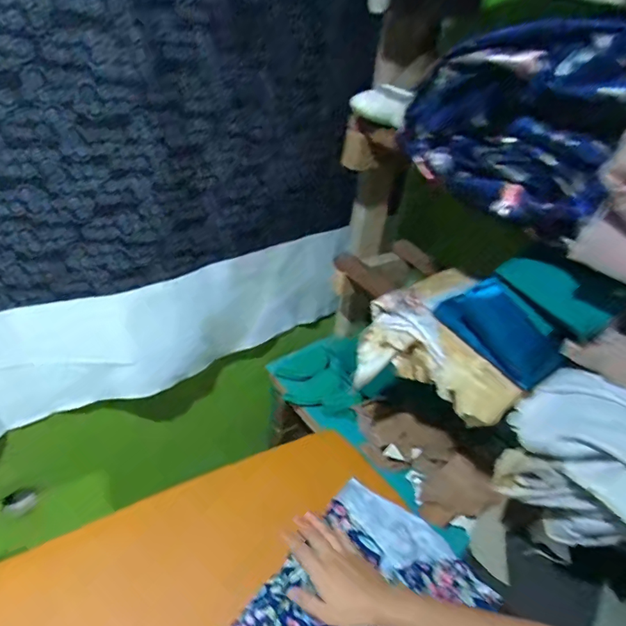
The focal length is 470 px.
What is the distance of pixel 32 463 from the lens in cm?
89.8

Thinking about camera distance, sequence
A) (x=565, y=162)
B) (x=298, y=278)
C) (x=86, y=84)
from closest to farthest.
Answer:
(x=565, y=162), (x=86, y=84), (x=298, y=278)

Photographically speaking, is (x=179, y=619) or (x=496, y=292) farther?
(x=179, y=619)

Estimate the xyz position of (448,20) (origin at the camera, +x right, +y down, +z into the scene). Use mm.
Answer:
(217, -468, 776)

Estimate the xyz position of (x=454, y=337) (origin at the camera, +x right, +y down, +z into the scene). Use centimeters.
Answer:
(19.2, 3.3, 63.6)

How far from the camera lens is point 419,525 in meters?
0.63

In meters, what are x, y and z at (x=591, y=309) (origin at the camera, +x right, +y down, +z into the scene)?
(0.316, -0.003, 0.532)

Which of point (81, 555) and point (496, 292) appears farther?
point (81, 555)

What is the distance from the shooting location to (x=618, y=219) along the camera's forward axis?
17.20 inches

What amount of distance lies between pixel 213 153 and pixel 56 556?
62.5 centimetres

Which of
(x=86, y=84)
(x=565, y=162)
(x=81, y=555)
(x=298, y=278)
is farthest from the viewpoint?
(x=298, y=278)

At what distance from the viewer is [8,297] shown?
666 millimetres

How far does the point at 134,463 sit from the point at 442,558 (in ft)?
2.27

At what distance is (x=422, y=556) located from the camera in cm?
58.4

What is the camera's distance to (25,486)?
89.6cm

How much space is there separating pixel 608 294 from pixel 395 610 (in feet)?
1.29

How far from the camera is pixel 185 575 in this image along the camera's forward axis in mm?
714

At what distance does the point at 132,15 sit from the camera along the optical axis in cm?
57.1

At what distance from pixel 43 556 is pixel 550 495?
684 millimetres

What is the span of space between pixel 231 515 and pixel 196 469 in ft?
1.19

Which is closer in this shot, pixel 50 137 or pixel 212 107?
pixel 50 137

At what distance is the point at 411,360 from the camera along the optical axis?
2.262 ft

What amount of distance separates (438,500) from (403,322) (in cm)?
33.1
